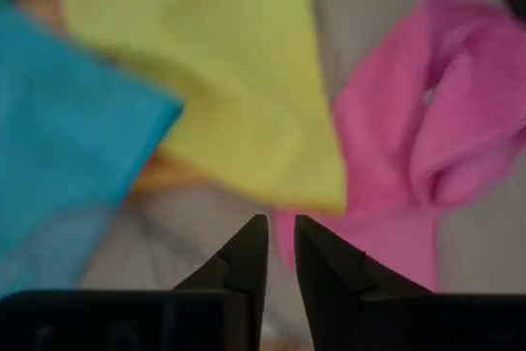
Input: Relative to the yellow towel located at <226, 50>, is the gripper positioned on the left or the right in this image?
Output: Right.
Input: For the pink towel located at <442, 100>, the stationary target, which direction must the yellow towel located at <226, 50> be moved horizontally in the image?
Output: Right.
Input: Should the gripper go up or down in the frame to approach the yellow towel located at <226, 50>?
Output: Up.
